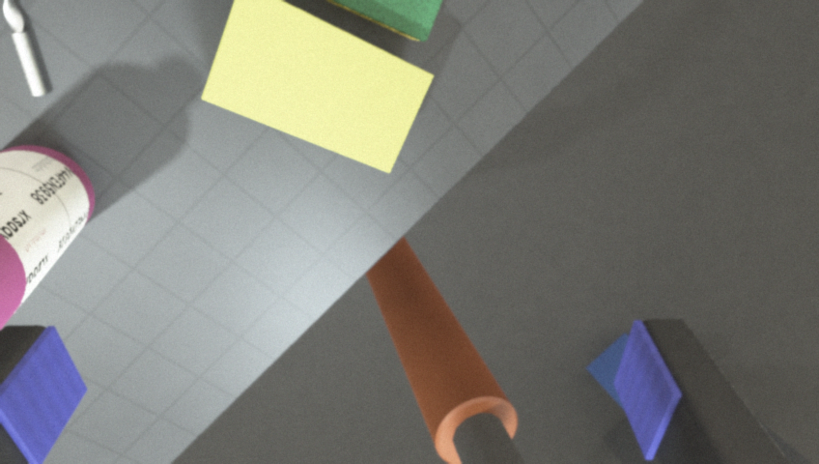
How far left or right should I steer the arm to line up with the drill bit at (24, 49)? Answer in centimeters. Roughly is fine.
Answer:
left: 22 cm
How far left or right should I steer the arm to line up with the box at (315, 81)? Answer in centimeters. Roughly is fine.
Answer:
left: 4 cm
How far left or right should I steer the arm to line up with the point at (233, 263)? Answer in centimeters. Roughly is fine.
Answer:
left: 13 cm
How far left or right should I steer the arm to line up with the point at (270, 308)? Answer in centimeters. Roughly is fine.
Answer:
left: 10 cm
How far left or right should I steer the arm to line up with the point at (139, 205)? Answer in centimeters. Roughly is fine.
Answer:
left: 18 cm
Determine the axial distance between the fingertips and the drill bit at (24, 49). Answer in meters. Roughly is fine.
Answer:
around 0.26 m
